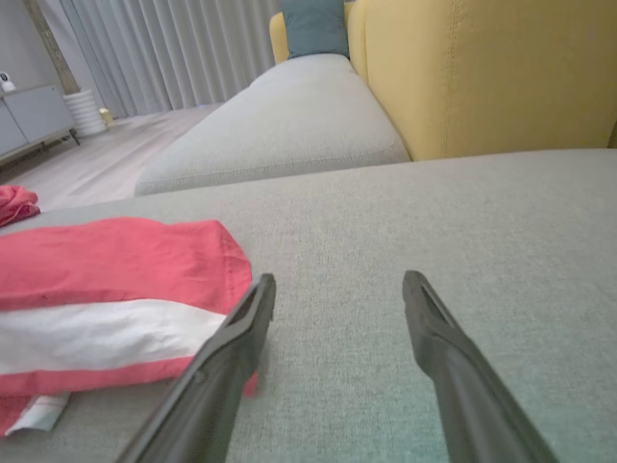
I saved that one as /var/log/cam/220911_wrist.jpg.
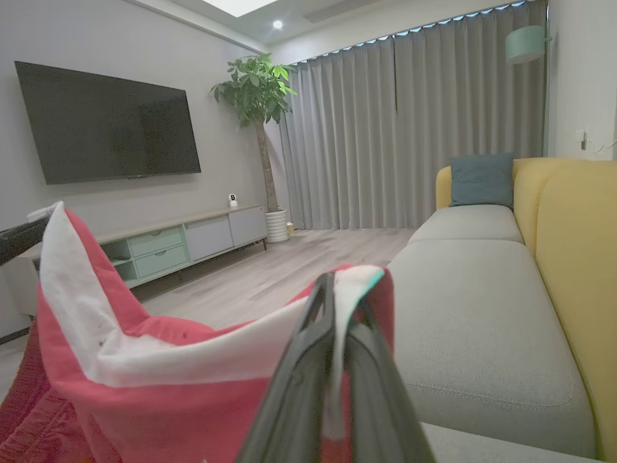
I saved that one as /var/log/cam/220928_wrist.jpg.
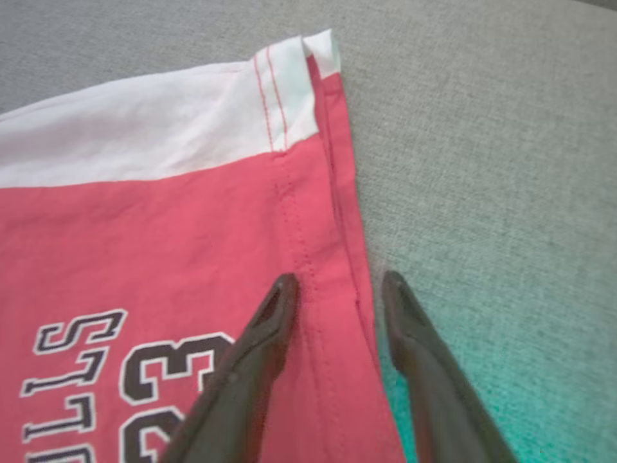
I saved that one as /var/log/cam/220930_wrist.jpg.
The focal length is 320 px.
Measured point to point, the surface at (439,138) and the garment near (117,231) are 12.4 cm apart.
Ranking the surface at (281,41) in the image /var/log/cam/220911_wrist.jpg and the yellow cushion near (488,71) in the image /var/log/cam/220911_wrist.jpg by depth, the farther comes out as the surface at (281,41) in the image /var/log/cam/220911_wrist.jpg.
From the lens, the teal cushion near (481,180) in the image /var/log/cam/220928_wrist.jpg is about 242.1 cm away.
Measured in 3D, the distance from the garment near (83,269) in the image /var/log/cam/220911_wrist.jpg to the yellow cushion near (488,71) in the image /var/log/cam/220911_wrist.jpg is 53.0 cm.
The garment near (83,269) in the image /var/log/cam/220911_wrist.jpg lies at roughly 18.8 cm from the camera.
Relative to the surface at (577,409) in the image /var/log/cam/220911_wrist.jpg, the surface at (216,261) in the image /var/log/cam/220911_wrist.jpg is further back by 10.5 cm.
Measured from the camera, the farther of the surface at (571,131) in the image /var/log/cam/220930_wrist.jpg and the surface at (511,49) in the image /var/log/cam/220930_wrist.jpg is the surface at (511,49) in the image /var/log/cam/220930_wrist.jpg.
